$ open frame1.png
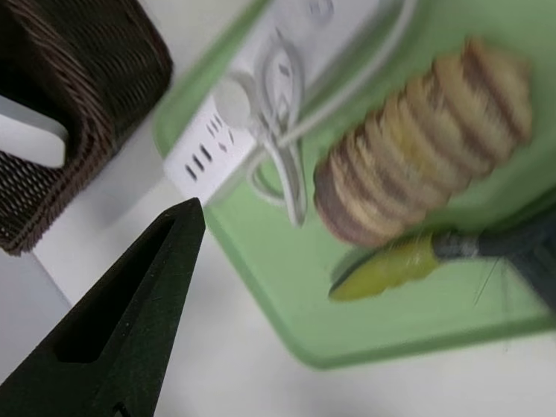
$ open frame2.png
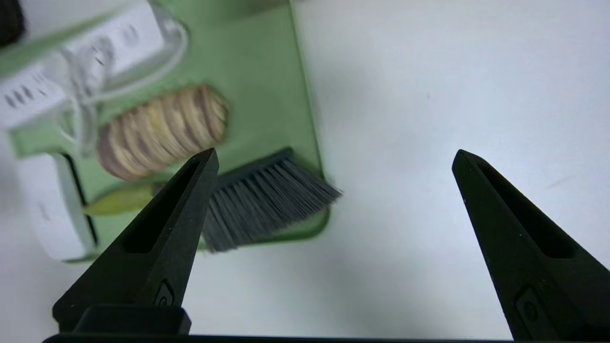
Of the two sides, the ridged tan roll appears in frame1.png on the right.
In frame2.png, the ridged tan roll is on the left.
